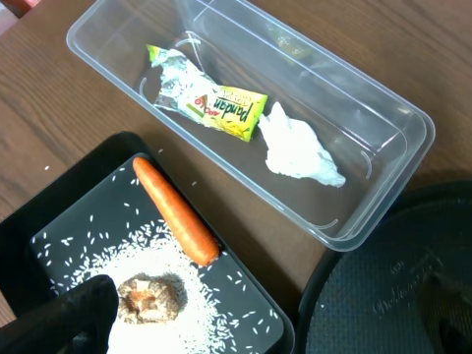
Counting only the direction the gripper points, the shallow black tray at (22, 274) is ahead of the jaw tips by 6.9 inches.
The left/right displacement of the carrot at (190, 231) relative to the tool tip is 3.0 inches to the left.
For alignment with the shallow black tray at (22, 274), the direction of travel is left.
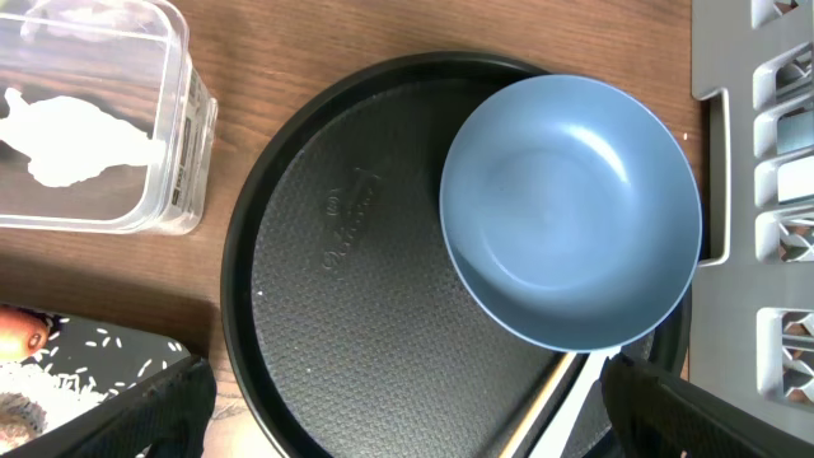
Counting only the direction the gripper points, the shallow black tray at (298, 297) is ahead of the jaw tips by 7.2 inches.
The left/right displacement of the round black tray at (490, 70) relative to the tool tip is 2.6 inches to the right.
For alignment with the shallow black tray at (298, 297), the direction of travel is left.
